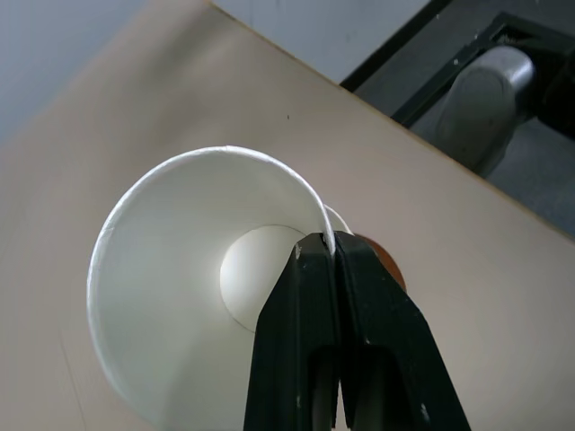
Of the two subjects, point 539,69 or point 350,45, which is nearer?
point 539,69

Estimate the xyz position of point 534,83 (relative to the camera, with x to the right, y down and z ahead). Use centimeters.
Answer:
(25.9, -14.1, 36.8)

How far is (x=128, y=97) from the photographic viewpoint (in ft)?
1.416

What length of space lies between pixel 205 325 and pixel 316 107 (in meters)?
0.256

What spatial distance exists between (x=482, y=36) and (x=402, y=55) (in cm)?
20.4

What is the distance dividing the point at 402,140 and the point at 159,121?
268 mm

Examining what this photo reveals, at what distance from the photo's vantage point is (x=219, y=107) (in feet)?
1.247

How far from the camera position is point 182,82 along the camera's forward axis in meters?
0.411

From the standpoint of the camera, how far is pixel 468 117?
15.92 inches

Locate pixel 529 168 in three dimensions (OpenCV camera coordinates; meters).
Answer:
(0.590, -0.119, 0.854)

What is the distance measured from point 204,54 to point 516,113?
35.7 centimetres

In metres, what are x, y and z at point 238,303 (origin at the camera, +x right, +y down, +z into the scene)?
(-0.022, 0.038, 0.156)

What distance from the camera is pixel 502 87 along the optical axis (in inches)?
14.56

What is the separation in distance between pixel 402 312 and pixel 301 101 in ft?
1.021

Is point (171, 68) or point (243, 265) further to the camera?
point (171, 68)

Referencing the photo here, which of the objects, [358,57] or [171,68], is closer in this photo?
[171,68]

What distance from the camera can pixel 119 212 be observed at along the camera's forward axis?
96 millimetres

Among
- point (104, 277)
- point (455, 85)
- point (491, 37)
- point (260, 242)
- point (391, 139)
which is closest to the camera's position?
point (104, 277)

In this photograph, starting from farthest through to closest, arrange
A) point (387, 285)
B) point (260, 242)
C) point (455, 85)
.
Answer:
point (455, 85), point (260, 242), point (387, 285)

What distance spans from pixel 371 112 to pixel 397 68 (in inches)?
30.36

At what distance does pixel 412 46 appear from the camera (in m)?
0.980

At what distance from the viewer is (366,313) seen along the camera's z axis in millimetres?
62

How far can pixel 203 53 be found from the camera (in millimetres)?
416
